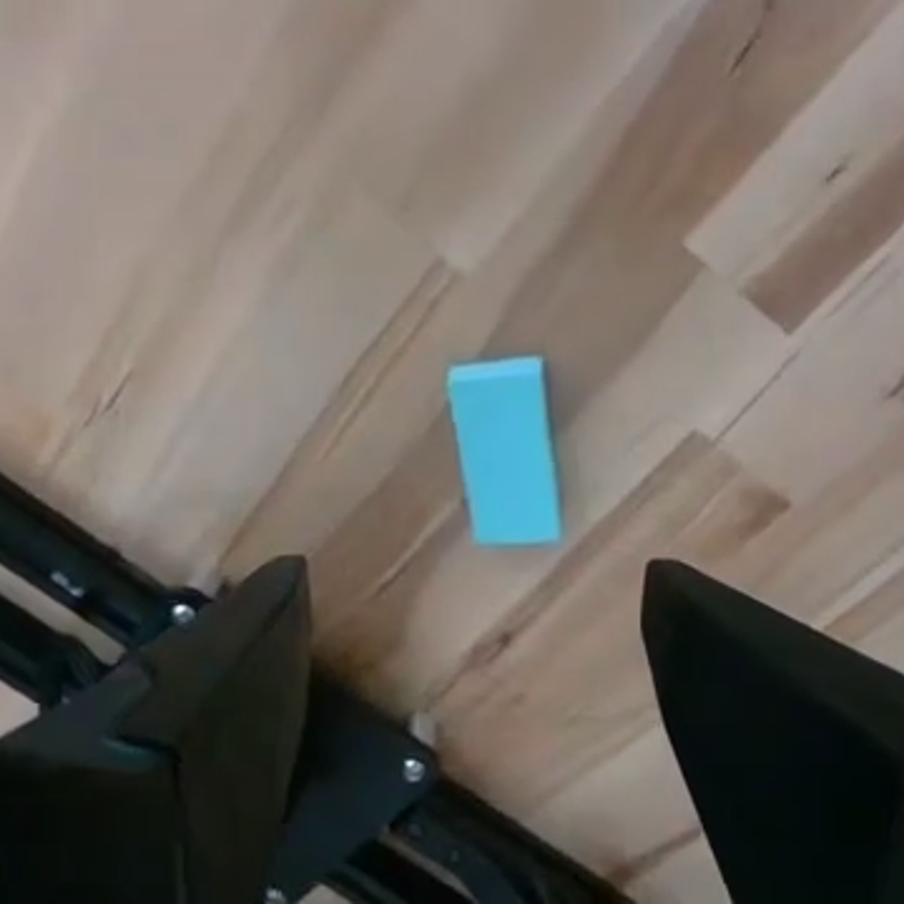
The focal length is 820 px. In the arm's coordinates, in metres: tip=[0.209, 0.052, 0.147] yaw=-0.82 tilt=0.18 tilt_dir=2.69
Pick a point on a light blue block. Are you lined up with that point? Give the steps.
Light blue block: pixel (495, 387)
Where the gripper would land: (543, 316)
Gap right in the picture: about -0.013 m
Gap up in the picture: about -0.020 m
Picture right, in the arm's axes = (cos(yaw), sin(yaw)) = (cos(-0.82), sin(-0.82)) = (0.682, -0.731)
Picture up, in the arm's axes = (-sin(yaw), cos(yaw)) = (0.731, 0.682)
Move = gap right * picture right + gap up * picture up = -0.013 * (0.682, -0.731) + (-0.020) * (0.731, 0.682) = (-0.023, -0.004) m
Goal = tip + move = (0.209, 0.052) + (-0.023, -0.004) = (0.186, 0.048) m
Length of the move = sqrt((-0.023)^2 + (-0.004)^2) = 0.023 m
Lined up (within 0.02 m)? 0.023 >= 0.02, so no
